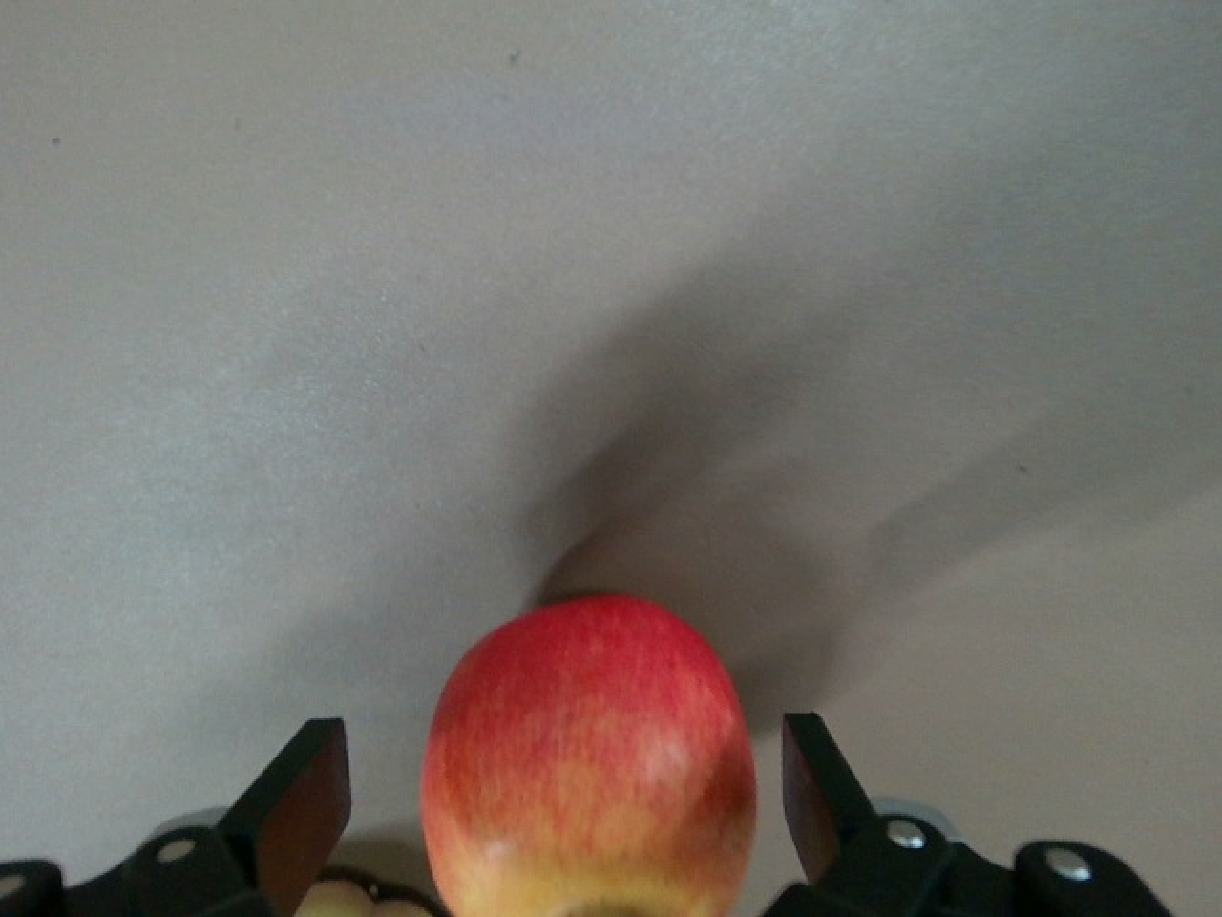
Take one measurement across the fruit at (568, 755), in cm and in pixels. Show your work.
Real span ≈ 6.8 cm
Edge pixels: (426, 755), (751, 755)
Apparent span = 751 - 426 = 325 px
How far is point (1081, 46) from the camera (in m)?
0.145
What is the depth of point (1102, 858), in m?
0.095
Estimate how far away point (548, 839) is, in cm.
13.6
